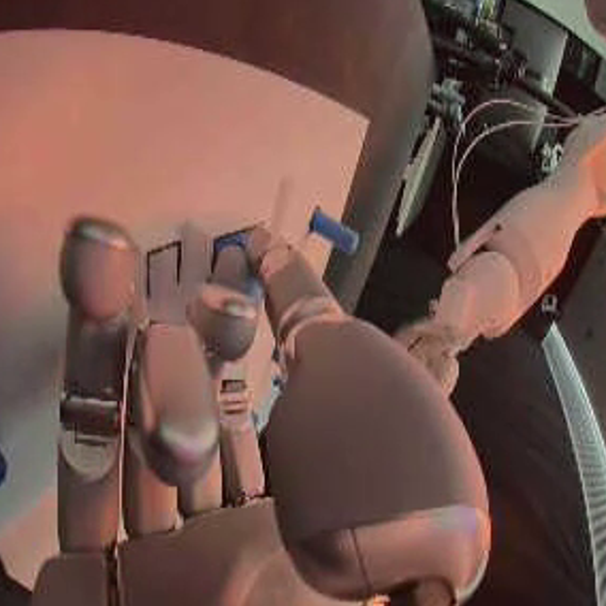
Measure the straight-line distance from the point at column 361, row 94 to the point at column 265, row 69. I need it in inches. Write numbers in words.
six inches
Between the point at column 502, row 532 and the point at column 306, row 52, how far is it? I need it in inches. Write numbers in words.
fifty-five inches
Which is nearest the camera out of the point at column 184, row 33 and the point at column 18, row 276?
the point at column 18, row 276
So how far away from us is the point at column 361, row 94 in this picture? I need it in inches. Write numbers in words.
ten inches
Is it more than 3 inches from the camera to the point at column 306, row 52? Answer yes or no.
yes
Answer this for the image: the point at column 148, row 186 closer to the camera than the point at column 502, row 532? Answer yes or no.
yes
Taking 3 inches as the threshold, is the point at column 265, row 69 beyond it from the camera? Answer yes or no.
yes
